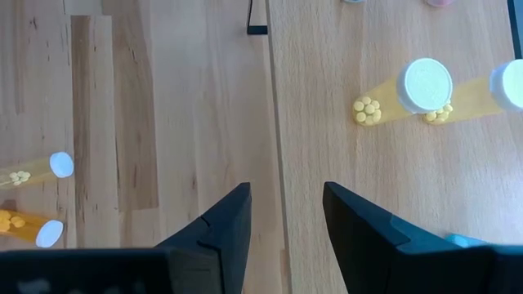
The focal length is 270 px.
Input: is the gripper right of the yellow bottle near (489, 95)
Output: No
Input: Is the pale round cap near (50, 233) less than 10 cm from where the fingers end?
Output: No
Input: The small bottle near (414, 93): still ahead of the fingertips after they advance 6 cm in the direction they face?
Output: No
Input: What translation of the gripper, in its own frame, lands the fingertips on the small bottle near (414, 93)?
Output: 6.0 cm right; 3.5 cm up; 3.2 cm forward
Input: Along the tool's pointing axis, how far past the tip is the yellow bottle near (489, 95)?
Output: 4.6 cm
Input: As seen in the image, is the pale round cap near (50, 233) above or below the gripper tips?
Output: Below
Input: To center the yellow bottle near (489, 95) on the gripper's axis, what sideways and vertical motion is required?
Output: 10.8 cm right; 3.3 cm up
